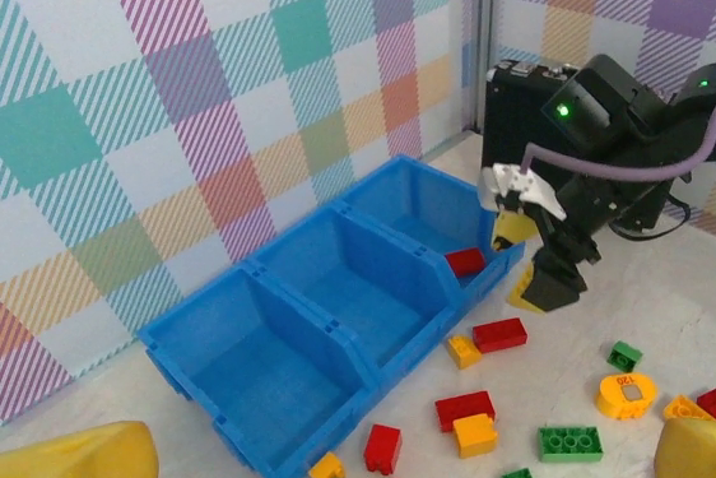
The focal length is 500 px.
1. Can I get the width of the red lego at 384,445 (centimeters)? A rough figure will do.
3 centimeters
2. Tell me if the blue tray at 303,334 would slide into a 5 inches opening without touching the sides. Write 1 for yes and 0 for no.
0
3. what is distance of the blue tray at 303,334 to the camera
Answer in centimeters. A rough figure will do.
61 centimeters
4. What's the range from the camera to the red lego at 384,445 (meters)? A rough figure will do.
0.54 meters
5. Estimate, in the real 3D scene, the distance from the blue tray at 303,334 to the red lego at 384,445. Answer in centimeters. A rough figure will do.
16 centimeters
